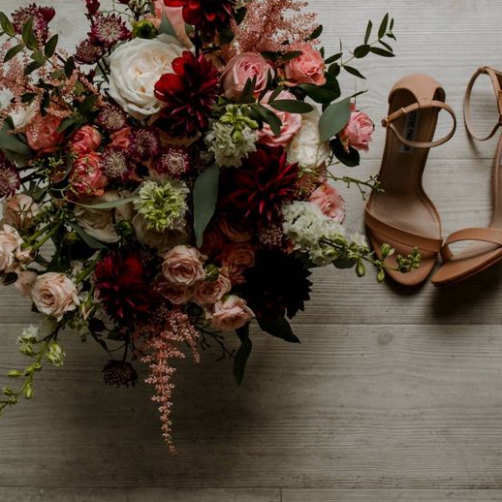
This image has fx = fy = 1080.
Input: closer to camera: the pink astilbe plume at 162,358 or the nude heeled sandal at 404,177?
Output: pink astilbe plume
Input: need width of the pink astilbe plume at 162,358
I need it in centimeters. Digits only.
Output: 4.8
Input: the depth at the bridal bouquet at 158,163? I need it in centimeters. Digits only.
Output: 89.6
